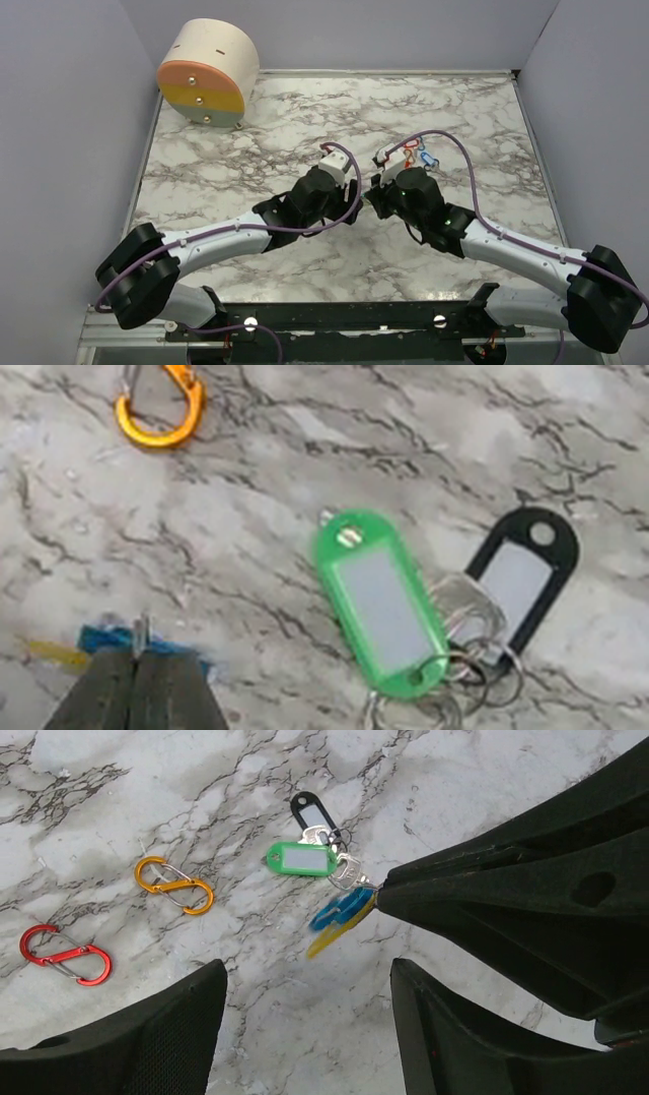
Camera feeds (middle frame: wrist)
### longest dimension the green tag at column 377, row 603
4.8 cm

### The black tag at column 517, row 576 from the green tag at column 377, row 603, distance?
3.6 cm

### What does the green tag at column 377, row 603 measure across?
2.2 cm

